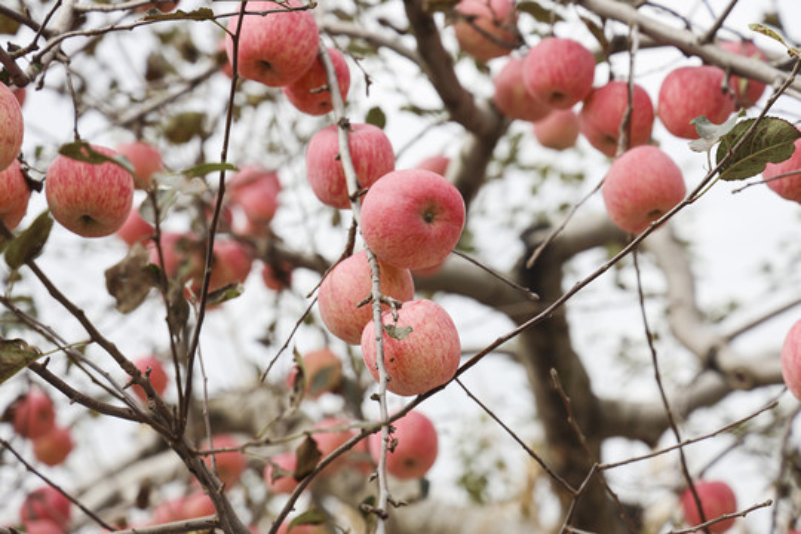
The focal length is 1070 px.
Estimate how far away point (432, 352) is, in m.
0.789
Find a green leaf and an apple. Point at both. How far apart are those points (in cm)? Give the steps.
Green leaf: pixel (757, 147), depth ≈ 80.4 cm
Apple: pixel (413, 218), depth ≈ 82.3 cm
Offset across the image ≈ 26.4 cm
Depth offset = 82.3 - 80.4 = 1.9 cm
Total distance = √(offset across the image² + depth offset²) = √(26.4² + 1.9²) = 26.5 cm
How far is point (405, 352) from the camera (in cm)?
78.8
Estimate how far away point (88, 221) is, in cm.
89.6
